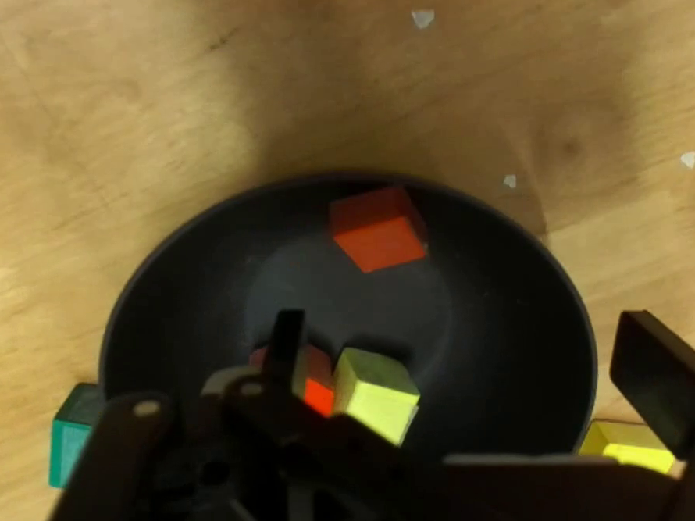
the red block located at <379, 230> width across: 3.2 centimeters
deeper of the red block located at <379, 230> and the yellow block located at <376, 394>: The yellow block
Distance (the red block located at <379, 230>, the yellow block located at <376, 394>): 7.0 centimeters
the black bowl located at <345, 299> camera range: 25.2 centimeters
